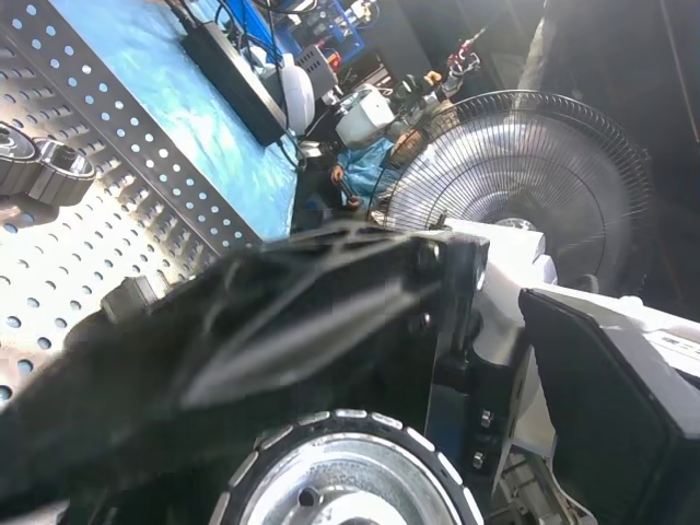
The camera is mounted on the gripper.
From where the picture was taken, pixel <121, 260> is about 0.259m away.
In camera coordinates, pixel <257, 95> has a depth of 0.675m.
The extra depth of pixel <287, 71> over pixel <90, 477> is 0.872m.
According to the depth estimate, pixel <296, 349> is 0.065m from the camera.
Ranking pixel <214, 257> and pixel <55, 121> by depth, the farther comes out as pixel <214, 257>.
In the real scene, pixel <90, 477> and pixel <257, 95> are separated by 0.680m, point to point.
